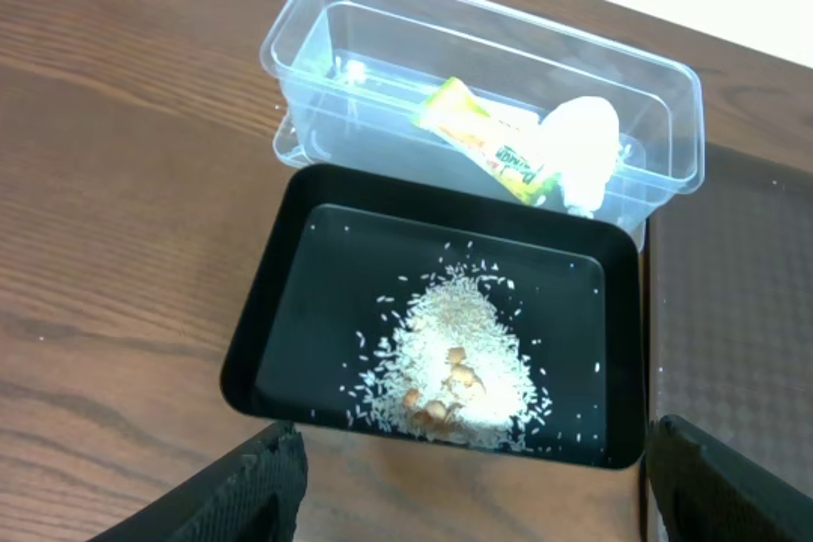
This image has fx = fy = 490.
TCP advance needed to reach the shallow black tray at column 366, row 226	295 mm
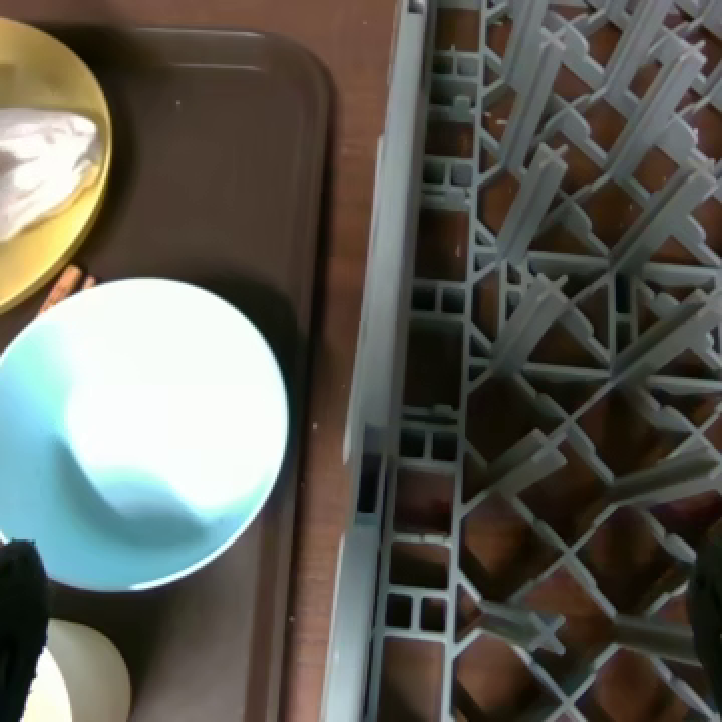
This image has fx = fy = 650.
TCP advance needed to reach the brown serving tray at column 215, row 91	305 mm
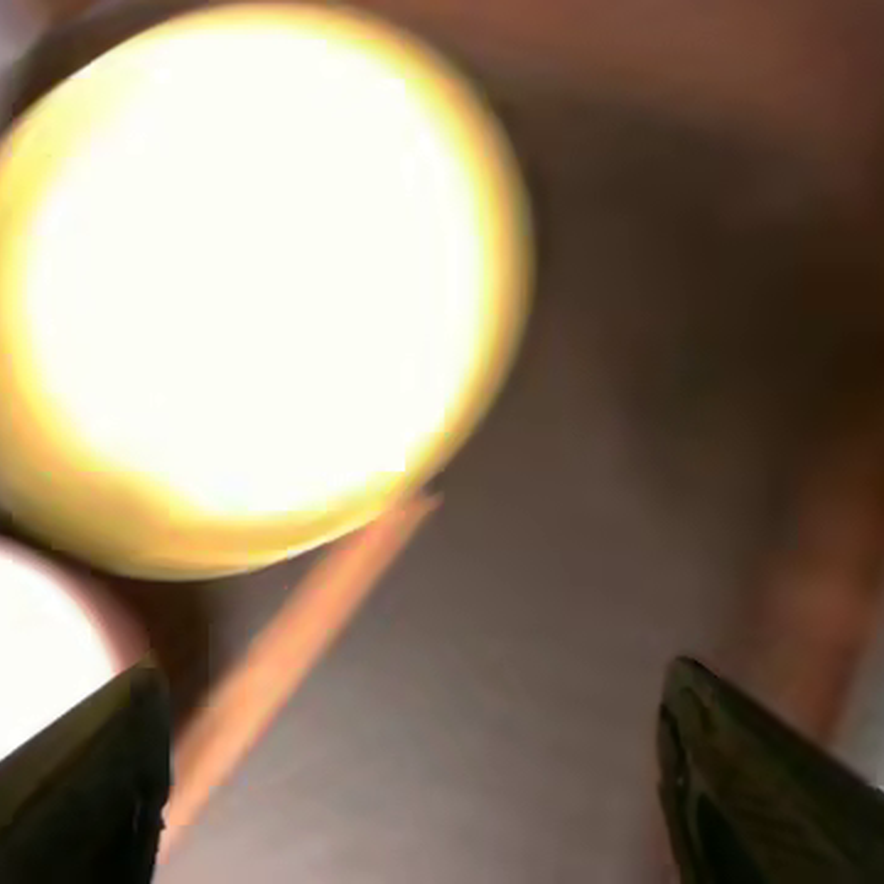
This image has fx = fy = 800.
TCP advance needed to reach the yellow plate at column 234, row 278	201 mm
